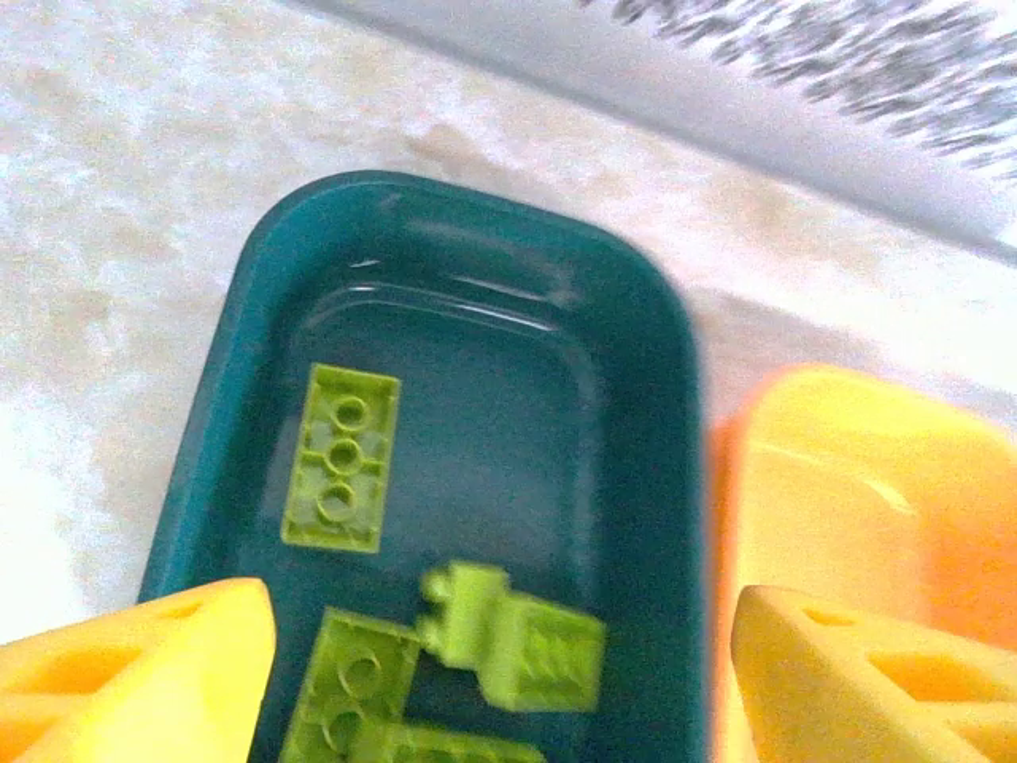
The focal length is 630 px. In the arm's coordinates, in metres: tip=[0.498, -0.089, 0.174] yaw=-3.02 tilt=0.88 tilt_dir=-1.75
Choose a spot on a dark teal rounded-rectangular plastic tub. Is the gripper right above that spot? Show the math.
Dark teal rounded-rectangular plastic tub: at (534, 340)
Going straight down, the gripper lands at: (372, 621)
Gap right in the image ~ 0.066 m
Gap up in the image ~ 0.120 m
Image right, in the arm's axes = (cos(yaw), sin(yaw)) = (cos(-3.02), sin(-3.02)) = (-0.993, -0.121)
Image up, in the arm's axes = (-sin(yaw), cos(yaw)) = (0.121, -0.993)
Move = gap right * image right + gap up * image up = 0.066 * (-0.993, -0.121) + 0.120 * (0.121, -0.993) = (-0.051, -0.127) m
Target = tip + move = (0.498, -0.089) + (-0.051, -0.127) = (0.447, -0.216) m
Distance to move = sqrt((-0.051)**2 + (-0.127)**2) = 0.137 m
Lined up (within 0.02 m)? 0.137 >= 0.02, so no
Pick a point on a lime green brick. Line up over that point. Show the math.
Lime green brick: at (334, 512)
Going straight down, the gripper lands at: (372, 621)
Gap right in the image ~ -0.016 m
Gap up in the image ~ 0.036 m
Image right, in the arm's axes = (cos(yaw), sin(yaw)) = (cos(-3.02), sin(-3.02)) = (-0.993, -0.121)
Image up, in the arm's axes = (-sin(yaw), cos(yaw)) = (0.121, -0.993)
Move = gap right * image right + gap up * image up = -0.016 * (-0.993, -0.121) + 0.036 * (0.121, -0.993) = (0.020, -0.034) m
Target = tip + move = (0.498, -0.089) + (0.020, -0.034) = (0.518, -0.123) m
Distance to move = sqrt(0.020**2 + (-0.034)**2) = 0.039 m
Lined up to begin with (within 0.02 m)? 0.039 >= 0.02, so no
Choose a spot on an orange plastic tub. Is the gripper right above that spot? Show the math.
Orange plastic tub: at (866, 493)
Going straight down, the gripper lands at: (372, 621)
Gap right in the image ~ 0.242 m
Gap up in the image ~ 0.062 m
Image right, in the arm's axes = (cos(yaw), sin(yaw)) = (cos(-3.02), sin(-3.02)) = (-0.993, -0.121)
Image up, in the arm's axes = (-sin(yaw), cos(yaw)) = (0.121, -0.993)
Move = gap right * image right + gap up * image up = 0.242 * (-0.993, -0.121) + 0.062 * (0.121, -0.993) = (-0.233, -0.091) m
Target = tip + move = (0.498, -0.089) + (-0.233, -0.091) = (0.265, -0.180) m
Distance to move = sqrt((-0.233)**2 + (-0.091)**2) = 0.250 m
Lined up (within 0.02 m)? 0.250 >= 0.02, so no
